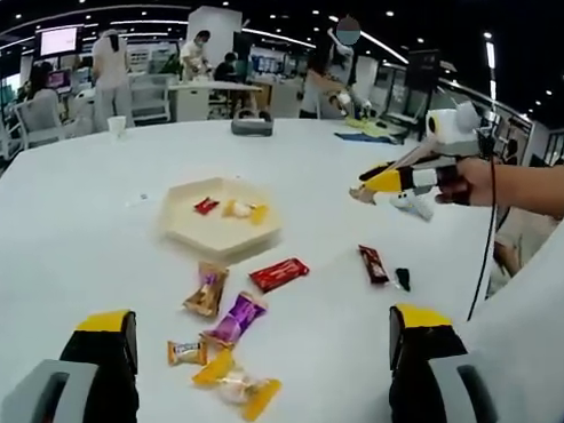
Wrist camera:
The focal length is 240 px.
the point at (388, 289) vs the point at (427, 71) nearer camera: point at (388, 289)
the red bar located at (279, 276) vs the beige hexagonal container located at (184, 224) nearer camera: red bar
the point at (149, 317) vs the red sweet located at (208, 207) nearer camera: point at (149, 317)
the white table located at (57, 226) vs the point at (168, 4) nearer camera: white table located at (57, 226)
